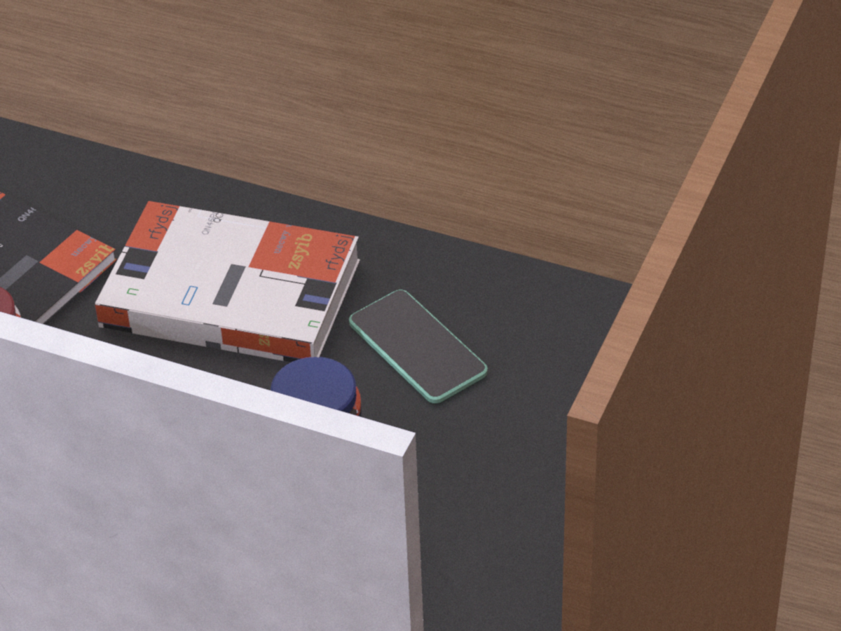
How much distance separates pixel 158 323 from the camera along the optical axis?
7.483 feet

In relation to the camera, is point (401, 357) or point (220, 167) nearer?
point (401, 357)

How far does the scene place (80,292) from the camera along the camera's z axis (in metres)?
2.343

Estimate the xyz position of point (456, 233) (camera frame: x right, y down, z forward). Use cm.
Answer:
(5.5, -12.5, 359.3)

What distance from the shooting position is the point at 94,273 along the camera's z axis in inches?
92.64

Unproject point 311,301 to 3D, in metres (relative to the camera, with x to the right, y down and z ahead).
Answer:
(-0.105, -0.013, 2.279)

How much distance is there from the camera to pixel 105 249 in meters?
2.363

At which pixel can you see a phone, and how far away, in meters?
(418, 346), 2.266 meters

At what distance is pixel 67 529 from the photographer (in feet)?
5.237

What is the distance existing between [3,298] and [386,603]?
2.605ft

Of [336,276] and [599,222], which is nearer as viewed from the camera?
[336,276]

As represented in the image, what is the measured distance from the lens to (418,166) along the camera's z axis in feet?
12.153

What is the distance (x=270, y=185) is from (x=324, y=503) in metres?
2.252

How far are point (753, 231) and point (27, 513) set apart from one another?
1.958ft

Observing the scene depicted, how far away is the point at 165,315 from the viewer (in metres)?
2.272

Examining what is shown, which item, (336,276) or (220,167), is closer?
(336,276)

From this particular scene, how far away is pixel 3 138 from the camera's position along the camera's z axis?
2.512 m

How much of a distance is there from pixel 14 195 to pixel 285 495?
106.0 centimetres
